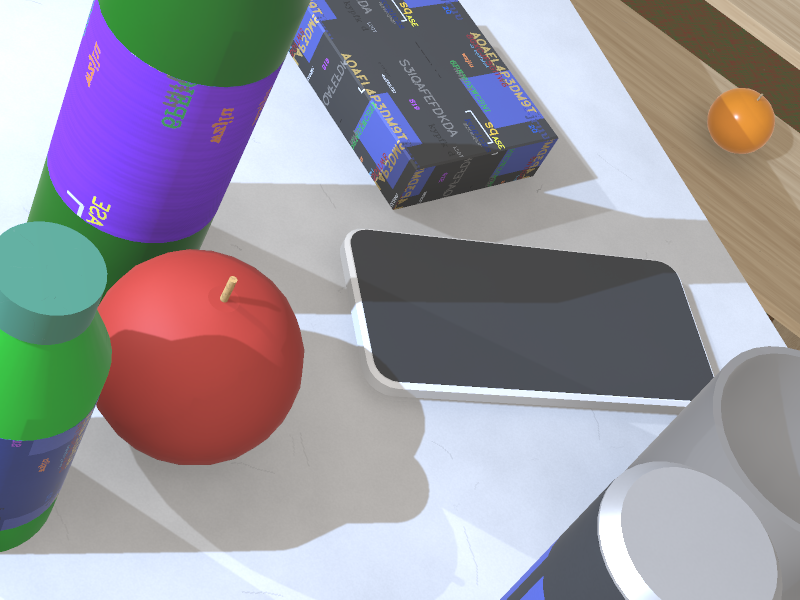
The box located at <420, 97> sits 609 mm from the camera.
For the point at <738, 177> versus the phone located at <520, 324>, closer to the camera is the phone located at <520, 324>.
From where the picture was taken, the point at <583, 8> is about 1839 mm away.
The point at <336, 238> and the point at <337, 585> differ in depth, and the closer of them is the point at <337, 585>.
The image puts the point at <756, 407> at a depth of 537 mm.
The estimated depth of the point at <517, 443> from the camera is 554 mm.
